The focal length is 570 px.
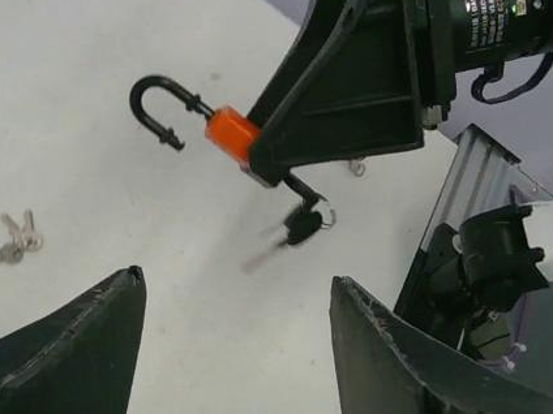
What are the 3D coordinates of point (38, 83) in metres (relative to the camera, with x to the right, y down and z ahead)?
(-0.244, -0.126, 0.570)

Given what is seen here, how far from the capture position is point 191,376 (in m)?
0.49

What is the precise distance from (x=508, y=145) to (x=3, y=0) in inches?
27.23

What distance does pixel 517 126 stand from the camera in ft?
2.68

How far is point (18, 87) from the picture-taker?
558 mm

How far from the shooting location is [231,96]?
2.210ft

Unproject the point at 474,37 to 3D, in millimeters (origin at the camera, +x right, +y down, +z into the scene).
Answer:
(93, -80, 272)

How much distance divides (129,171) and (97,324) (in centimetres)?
47.6

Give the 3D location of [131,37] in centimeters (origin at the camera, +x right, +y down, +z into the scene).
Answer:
(-16.9, -19.7, 65.3)

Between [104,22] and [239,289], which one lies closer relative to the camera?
[239,289]

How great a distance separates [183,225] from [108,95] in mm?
167

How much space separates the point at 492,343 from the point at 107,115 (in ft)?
1.60

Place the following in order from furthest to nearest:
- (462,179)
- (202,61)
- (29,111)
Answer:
1. (462,179)
2. (202,61)
3. (29,111)

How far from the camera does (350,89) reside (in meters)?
0.26

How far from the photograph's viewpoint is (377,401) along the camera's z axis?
0.09m

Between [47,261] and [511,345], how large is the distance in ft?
1.68

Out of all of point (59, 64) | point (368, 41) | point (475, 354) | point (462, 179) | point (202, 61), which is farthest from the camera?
point (462, 179)

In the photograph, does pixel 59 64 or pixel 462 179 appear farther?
pixel 462 179

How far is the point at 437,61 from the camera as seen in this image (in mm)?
256

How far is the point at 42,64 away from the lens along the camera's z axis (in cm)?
58.4

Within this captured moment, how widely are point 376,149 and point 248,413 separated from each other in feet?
1.05

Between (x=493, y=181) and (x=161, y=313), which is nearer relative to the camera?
(x=161, y=313)

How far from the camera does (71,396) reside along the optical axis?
0.303 feet
